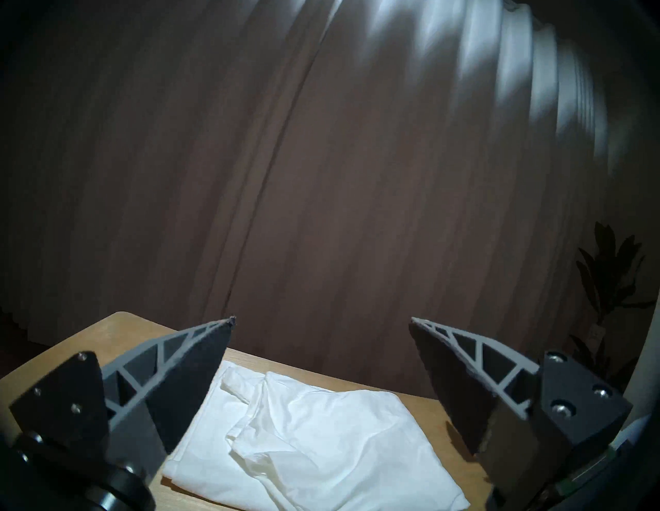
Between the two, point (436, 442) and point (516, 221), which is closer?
point (436, 442)

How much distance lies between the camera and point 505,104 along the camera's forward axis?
104.2 cm

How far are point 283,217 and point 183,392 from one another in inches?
36.69

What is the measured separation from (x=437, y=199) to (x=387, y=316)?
1.749 feet

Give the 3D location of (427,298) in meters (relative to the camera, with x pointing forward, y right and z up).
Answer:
(1.048, 0.434, -0.189)

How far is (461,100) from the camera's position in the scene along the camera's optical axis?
1.015 metres

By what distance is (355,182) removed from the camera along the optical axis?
0.984 metres

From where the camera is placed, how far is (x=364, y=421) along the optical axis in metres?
0.381

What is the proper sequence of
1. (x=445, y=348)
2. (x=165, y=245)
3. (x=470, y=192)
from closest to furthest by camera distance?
(x=445, y=348) < (x=165, y=245) < (x=470, y=192)

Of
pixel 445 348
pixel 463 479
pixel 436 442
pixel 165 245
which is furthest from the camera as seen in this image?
pixel 165 245

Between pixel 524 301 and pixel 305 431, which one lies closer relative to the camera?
pixel 305 431

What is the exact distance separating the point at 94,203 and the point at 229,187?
592 mm

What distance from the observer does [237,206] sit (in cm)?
95.6

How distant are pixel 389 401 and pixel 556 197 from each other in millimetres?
1373

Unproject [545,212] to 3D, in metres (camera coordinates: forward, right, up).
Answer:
(1.093, 1.090, 0.205)

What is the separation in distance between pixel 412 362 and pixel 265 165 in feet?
3.399

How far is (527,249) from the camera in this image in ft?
3.574

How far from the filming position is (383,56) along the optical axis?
968 mm

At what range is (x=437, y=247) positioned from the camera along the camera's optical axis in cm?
103.5

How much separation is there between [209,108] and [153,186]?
37.8 centimetres

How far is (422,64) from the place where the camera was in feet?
3.240

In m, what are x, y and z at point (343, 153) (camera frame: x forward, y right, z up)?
(0.975, 0.070, 0.400)

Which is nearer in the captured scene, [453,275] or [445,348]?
[445,348]
